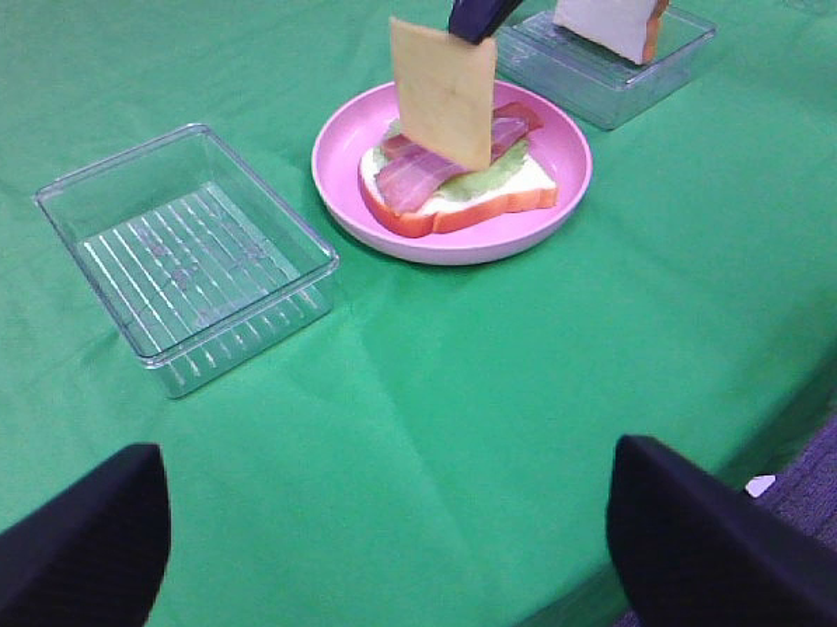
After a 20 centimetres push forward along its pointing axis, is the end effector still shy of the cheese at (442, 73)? yep
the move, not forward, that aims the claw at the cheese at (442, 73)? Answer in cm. right: 4.3 centimetres / up: 5.3 centimetres
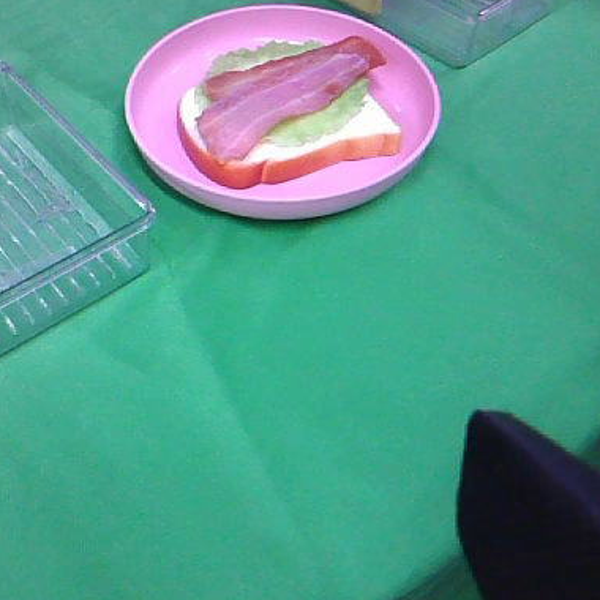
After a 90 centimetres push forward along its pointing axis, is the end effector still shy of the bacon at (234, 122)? nope
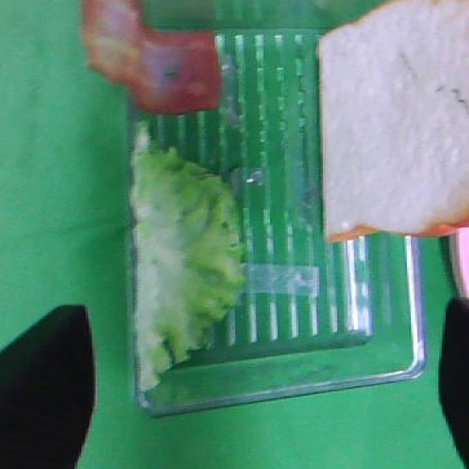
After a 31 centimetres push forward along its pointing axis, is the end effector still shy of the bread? nope
